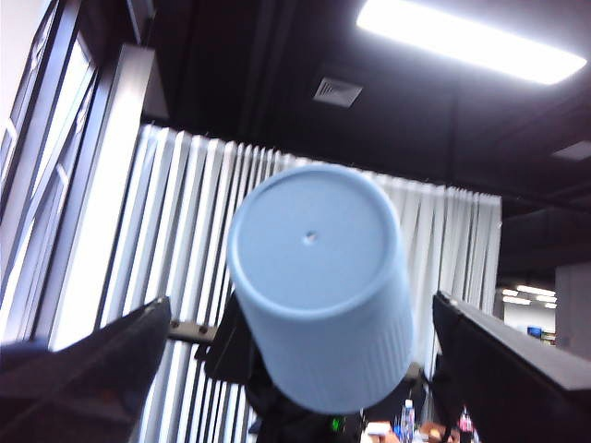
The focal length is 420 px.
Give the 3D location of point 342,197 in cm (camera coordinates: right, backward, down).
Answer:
(1.4, -14.3, -0.9)

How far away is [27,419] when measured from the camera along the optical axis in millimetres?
72

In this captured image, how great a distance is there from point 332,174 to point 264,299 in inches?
1.95

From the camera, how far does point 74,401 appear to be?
8.5 centimetres

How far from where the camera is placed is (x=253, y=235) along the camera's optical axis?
0.140m

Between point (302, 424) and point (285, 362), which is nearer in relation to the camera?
point (285, 362)

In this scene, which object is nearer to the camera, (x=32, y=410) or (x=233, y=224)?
(x=32, y=410)

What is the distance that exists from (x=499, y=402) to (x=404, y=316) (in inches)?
1.88

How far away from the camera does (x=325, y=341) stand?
0.129 m

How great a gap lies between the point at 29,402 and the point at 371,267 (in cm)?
8.9

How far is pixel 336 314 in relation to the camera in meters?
0.123

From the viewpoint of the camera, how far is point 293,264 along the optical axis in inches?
5.23

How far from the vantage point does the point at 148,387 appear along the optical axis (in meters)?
0.117

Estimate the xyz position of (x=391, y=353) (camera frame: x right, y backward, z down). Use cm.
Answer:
(3.0, -14.3, 4.5)

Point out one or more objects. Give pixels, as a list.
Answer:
- ceiling light (470, 41)

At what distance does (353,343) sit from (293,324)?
2.1 cm

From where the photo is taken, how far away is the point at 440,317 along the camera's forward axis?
12.6cm

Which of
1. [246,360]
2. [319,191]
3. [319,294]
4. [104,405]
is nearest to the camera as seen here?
[104,405]
